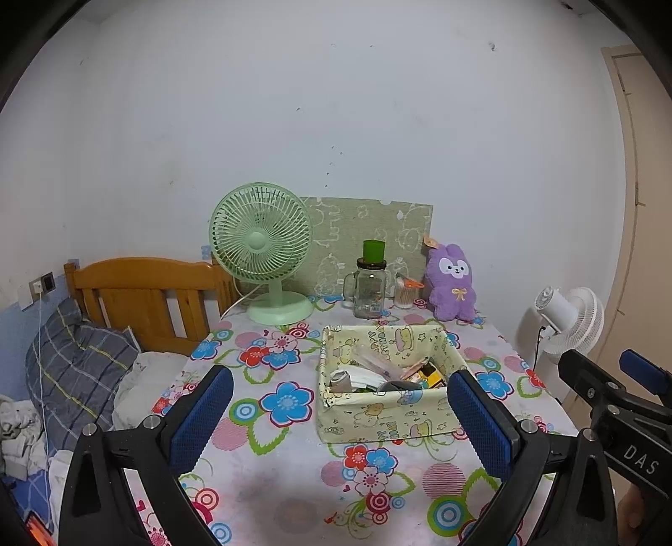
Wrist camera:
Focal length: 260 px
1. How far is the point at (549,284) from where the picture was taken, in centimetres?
Approx. 75.0cm
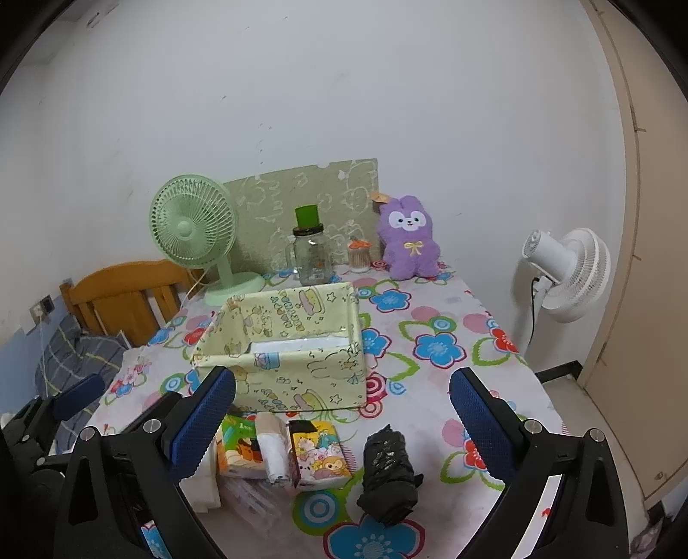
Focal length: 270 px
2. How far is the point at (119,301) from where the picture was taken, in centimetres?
Approx. 77.2cm
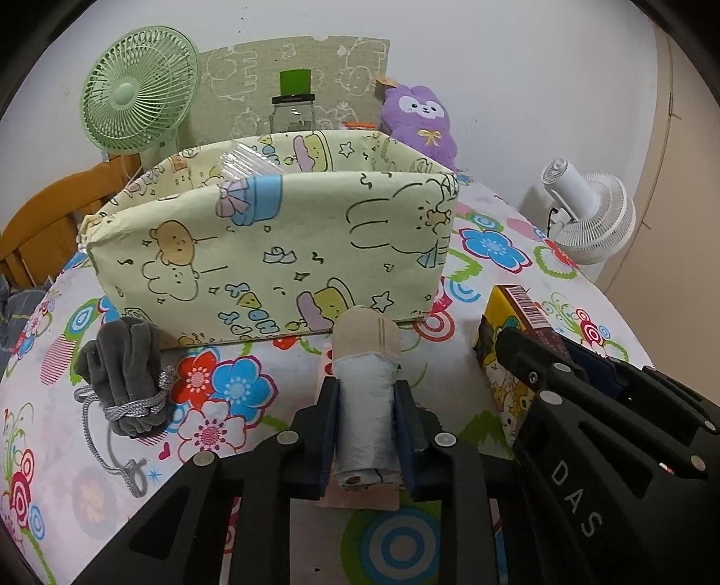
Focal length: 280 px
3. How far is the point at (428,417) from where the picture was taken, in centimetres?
Approx. 9.0cm
